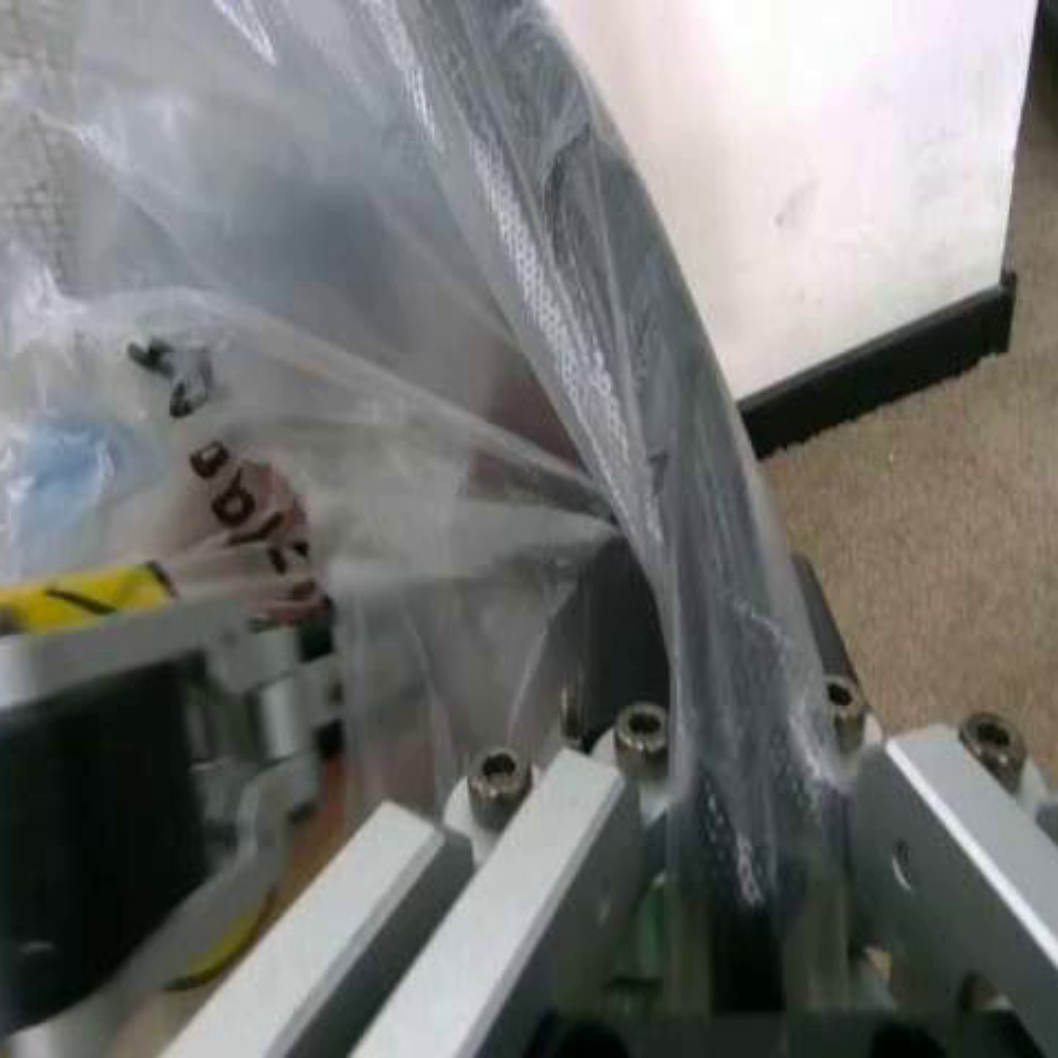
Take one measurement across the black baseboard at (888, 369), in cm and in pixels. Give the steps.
Actual span ≈ 4.8 cm
Edge pixels: (874, 340), (900, 395)
Span in pixels = √((900 - 874)² + (395 - 340)²) = 61 px
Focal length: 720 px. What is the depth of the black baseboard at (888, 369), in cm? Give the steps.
Depth = focal length · actual span / span in pixels = 720 · 4.8 / 61 = 56.7 cm
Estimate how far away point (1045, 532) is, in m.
0.50
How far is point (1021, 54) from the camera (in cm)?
48.7
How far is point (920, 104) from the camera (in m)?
0.48
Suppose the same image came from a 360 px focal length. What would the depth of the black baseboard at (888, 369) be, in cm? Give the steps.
Depth = focal length · actual span / span in pixels = 360 · 4.8 / 61 = 28.3 cm
